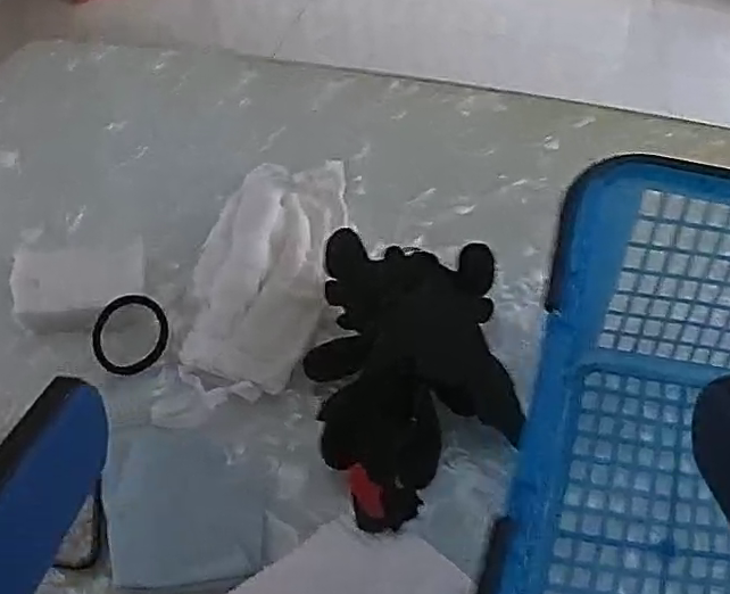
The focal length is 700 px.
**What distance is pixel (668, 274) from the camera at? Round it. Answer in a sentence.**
In this image, the depth of pixel (668, 274) is roughly 30 cm.

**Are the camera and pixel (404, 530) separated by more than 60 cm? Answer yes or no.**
No.

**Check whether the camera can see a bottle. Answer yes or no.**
No.

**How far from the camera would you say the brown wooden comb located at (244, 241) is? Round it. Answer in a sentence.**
I can't answer that: there isn't a brown wooden comb in the photo.

